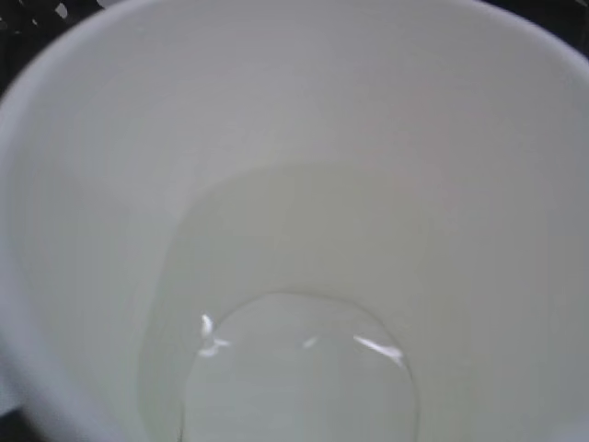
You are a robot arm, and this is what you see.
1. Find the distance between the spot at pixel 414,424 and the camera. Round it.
Approximately 0.20 m
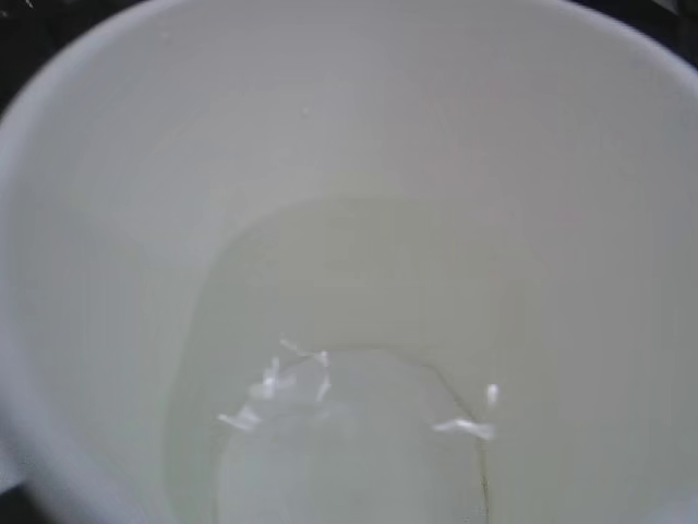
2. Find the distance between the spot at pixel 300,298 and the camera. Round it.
Approximately 0.21 m
